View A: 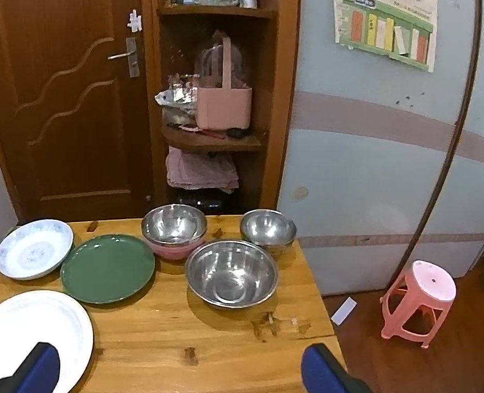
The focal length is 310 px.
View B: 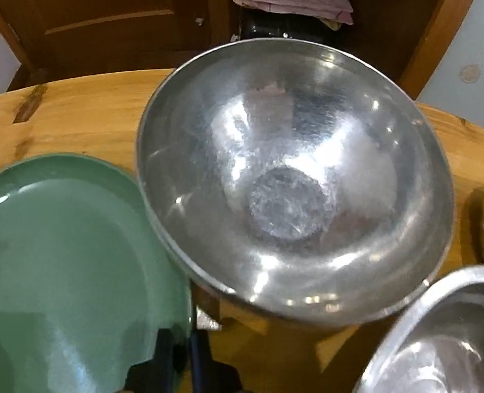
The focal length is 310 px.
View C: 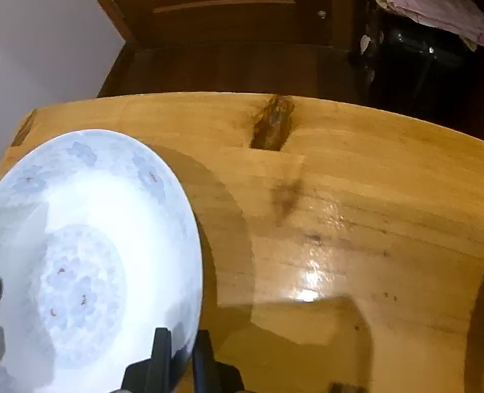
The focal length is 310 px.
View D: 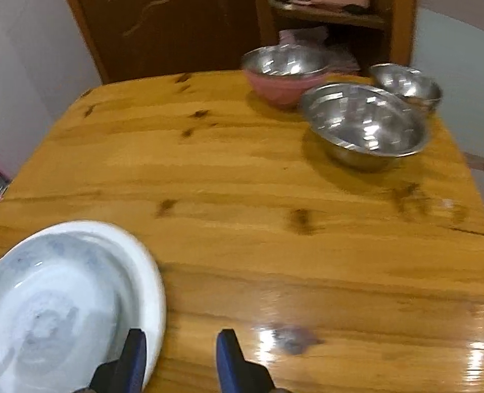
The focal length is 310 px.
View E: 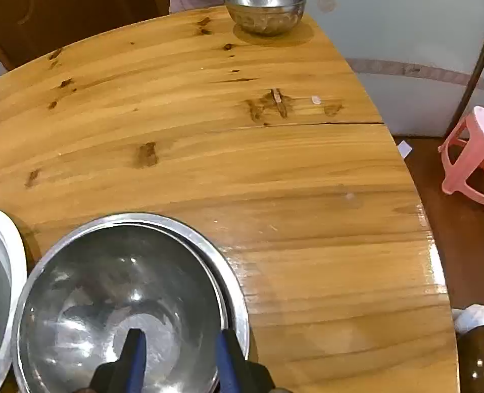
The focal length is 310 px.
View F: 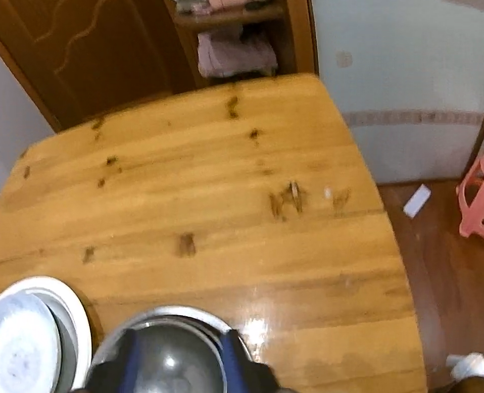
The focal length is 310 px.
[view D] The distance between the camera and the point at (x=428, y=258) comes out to 25.5 cm.
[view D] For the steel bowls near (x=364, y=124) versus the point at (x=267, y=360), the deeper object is the steel bowls near (x=364, y=124).
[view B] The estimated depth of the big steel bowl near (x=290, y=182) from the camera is 13.8 cm.
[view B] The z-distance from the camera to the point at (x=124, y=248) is 14.3 cm.
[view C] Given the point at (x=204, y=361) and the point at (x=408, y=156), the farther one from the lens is the point at (x=408, y=156).
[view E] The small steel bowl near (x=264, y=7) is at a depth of 33.5 cm.
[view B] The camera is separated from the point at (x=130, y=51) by 116.9 cm.
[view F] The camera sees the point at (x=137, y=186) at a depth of 43.3 cm.
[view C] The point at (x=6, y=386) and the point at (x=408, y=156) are 26.2 cm apart.
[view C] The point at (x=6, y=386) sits 11.1 cm from the camera.
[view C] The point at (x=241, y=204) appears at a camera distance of 15.8 cm.
